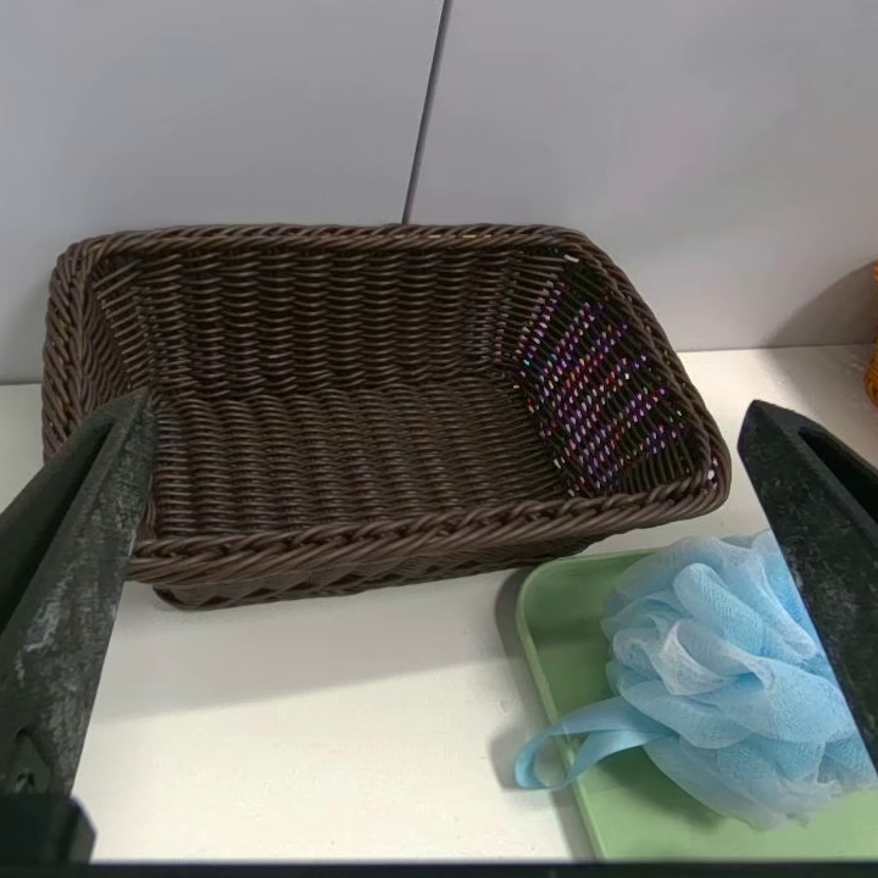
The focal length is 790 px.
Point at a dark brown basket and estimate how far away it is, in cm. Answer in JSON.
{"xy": [432, 412], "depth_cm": 47.3}
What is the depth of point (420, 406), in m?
0.474
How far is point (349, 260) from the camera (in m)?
0.421
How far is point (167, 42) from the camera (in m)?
0.333
